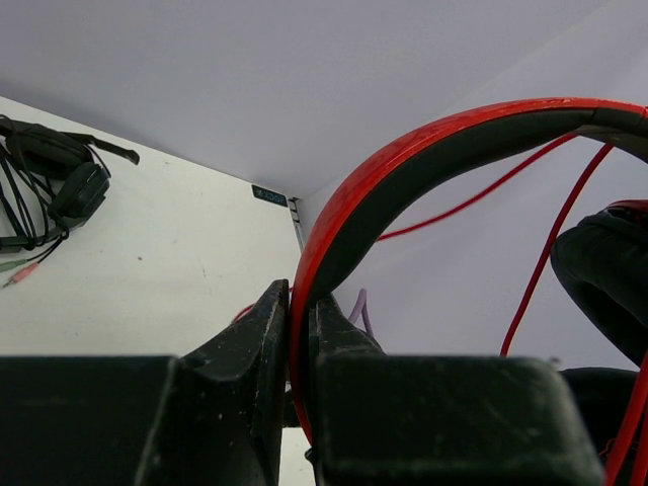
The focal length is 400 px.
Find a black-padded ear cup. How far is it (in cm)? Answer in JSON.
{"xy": [53, 154], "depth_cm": 47.8}
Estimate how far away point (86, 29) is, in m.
0.486
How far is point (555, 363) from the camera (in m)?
0.640
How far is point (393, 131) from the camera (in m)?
0.843
